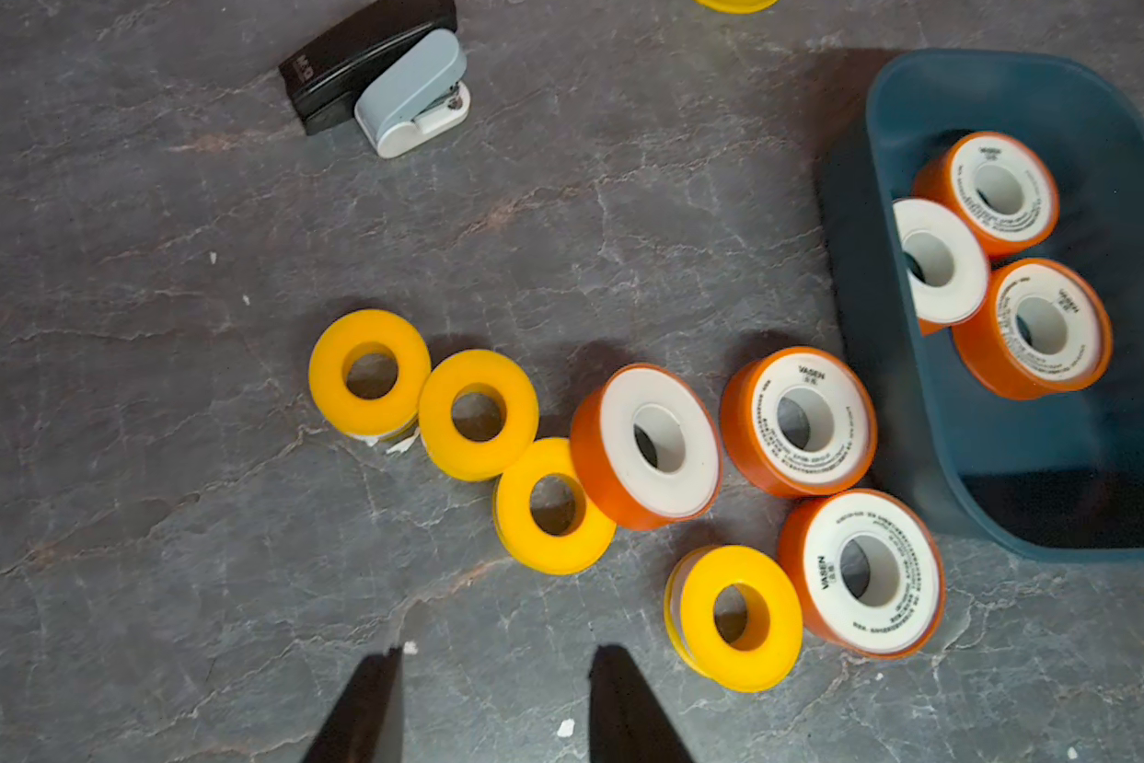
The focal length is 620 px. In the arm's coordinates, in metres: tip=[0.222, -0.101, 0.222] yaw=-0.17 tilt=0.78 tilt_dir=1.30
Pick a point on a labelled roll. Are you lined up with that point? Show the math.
Labelled roll: pixel (884, 621)
Spot straight below the gripper: (447, 585)
Gap right in the picture ≈ 0.203 m
Gap up in the picture ≈ -0.015 m
Picture right, in the arm's axes = (cos(yaw), sin(yaw)) = (cos(-0.17), sin(-0.17)) = (0.986, -0.169)
Picture up, in the arm's axes = (-sin(yaw), cos(yaw)) = (0.169, 0.986)
Move = gap right × picture right + gap up × picture up = 0.203 × (0.986, -0.169) + (-0.015) × (0.169, 0.986) = (0.198, -0.049) m
New position = tip + move = (0.222, -0.101) + (0.198, -0.049) = (0.420, -0.150) m
Distance to move = √(0.198² + (-0.049)²) = 0.204 m
Lined up (within 0.02 m)? 0.204 ≥ 0.02, so no
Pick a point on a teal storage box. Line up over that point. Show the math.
Teal storage box: pixel (1123, 468)
Spot straight below the gripper: (447, 585)
Gap right in the picture ≈ 0.363 m
Gap up in the picture ≈ 0.053 m
Picture right, in the arm's axes = (cos(yaw), sin(yaw)) = (cos(-0.17), sin(-0.17)) = (0.986, -0.169)
Picture up, in the arm's axes = (-sin(yaw), cos(yaw)) = (0.169, 0.986)
Move = gap right × picture right + gap up × picture up = 0.363 × (0.986, -0.169) + 0.053 × (0.169, 0.986) = (0.367, -0.009) m
New position = tip + move = (0.222, -0.101) + (0.367, -0.009) = (0.589, -0.110) m
Distance to move = √(0.367² + (-0.009)²) = 0.367 m
Lined up before moving (within 0.02 m)? 0.367 ≥ 0.02, so no
